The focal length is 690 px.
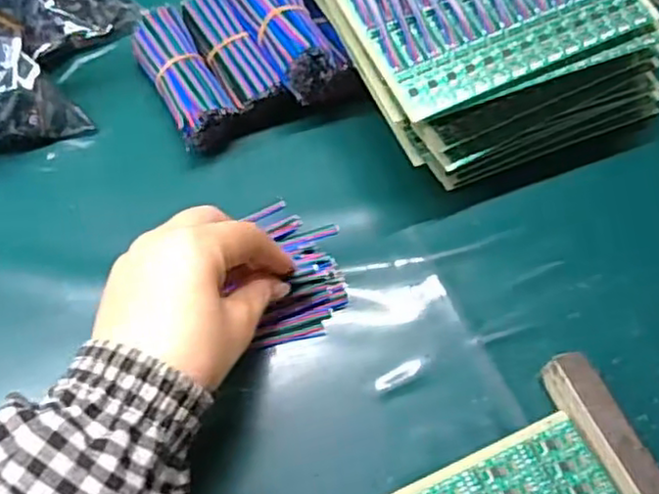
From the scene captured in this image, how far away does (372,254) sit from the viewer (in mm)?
428

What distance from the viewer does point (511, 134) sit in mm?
425

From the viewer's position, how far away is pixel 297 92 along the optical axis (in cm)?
43.8

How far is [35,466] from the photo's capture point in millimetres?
244

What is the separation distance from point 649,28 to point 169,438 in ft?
1.176

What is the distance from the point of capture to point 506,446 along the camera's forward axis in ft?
1.181

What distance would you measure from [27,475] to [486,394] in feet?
0.795

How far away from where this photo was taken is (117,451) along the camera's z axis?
0.257 metres

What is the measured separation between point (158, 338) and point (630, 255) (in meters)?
0.306

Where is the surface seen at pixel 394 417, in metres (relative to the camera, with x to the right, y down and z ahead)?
(0.034, 0.092, 0.375)

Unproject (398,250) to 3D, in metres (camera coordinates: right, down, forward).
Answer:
(0.041, 0.002, 0.430)

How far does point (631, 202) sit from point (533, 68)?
12.7cm

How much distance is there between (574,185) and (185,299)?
29.3 cm

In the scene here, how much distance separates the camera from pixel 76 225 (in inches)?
17.11

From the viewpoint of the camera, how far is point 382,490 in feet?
1.166

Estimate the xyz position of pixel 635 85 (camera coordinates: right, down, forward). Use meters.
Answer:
(0.198, -0.106, 0.458)

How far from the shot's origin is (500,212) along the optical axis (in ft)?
1.476

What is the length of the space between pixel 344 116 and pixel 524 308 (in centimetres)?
17.5
